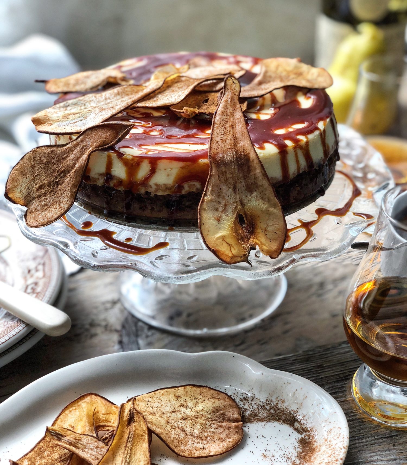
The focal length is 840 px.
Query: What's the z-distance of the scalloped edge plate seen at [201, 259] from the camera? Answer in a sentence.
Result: That's 22.2in.
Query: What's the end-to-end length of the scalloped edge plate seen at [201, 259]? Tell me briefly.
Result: Somewhere around 10.0in.
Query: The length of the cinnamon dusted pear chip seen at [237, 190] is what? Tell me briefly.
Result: 4.7in end to end.
